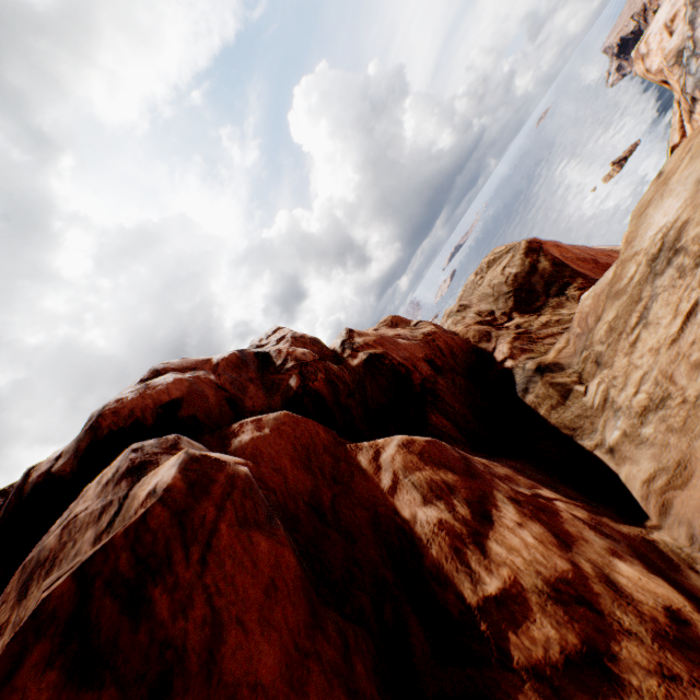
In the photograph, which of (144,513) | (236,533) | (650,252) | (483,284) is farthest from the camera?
(483,284)

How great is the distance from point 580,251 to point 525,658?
21.0 metres

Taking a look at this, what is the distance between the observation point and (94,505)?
14.7 feet

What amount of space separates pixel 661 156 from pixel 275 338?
9550 centimetres

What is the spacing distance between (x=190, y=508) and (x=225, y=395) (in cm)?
536

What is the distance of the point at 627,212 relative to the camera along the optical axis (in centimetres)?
7125

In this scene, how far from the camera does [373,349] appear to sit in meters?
13.2

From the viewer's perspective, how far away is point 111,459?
660 cm

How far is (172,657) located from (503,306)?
19.2 meters

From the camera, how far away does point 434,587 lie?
199 inches

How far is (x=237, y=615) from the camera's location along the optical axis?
347 centimetres

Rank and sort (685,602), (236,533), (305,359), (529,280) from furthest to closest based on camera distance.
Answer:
(529,280) > (305,359) > (685,602) > (236,533)

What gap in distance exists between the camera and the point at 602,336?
32.1ft

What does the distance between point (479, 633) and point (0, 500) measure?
10.1 m

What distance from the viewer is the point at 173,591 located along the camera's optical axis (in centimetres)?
334

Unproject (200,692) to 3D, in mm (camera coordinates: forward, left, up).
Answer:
(2969, 1266, -2908)

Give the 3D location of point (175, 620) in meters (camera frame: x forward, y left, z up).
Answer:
(3.21, 1.60, -2.48)

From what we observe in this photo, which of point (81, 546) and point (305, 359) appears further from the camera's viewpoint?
point (305, 359)

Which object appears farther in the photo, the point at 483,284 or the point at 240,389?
the point at 483,284

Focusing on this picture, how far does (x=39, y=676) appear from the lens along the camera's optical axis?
2664 millimetres

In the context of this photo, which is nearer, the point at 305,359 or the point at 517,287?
the point at 305,359

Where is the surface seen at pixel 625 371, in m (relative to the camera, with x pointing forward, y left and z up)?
(8.27, -6.50, -0.50)

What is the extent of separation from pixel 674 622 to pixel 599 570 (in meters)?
0.85
